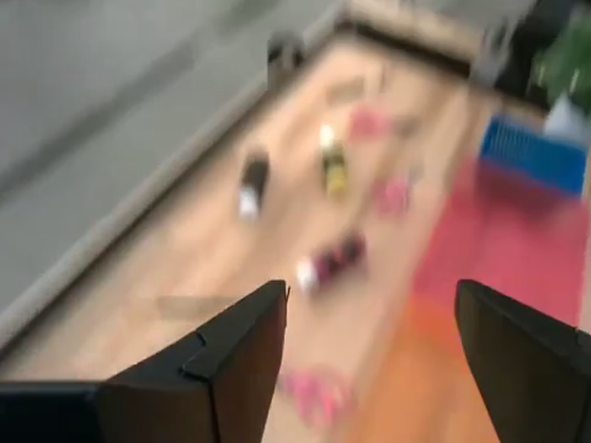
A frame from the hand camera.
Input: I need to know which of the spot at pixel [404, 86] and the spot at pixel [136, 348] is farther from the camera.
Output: spot at pixel [404, 86]
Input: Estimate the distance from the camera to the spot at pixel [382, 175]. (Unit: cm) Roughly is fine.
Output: 60
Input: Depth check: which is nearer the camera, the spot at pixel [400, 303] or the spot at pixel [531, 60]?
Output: spot at pixel [400, 303]
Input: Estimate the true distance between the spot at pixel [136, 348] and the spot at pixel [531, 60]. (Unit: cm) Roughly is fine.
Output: 76
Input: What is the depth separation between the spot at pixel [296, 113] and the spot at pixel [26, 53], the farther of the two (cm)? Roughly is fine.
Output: 153
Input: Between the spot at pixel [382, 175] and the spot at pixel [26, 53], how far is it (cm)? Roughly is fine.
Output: 235
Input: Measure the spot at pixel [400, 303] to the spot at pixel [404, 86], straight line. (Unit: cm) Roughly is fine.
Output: 44
